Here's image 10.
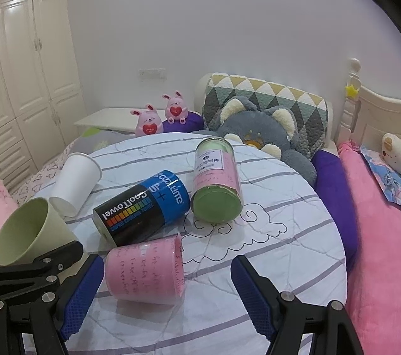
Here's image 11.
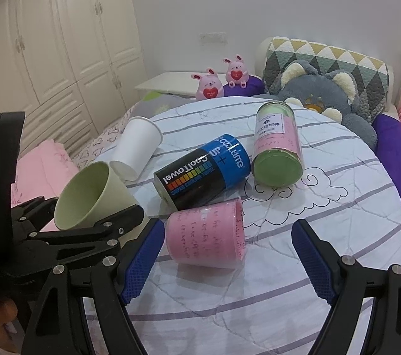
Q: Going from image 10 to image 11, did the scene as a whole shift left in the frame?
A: no
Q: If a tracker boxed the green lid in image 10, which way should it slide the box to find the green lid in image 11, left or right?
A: right
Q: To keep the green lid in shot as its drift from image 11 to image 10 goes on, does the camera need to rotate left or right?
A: left
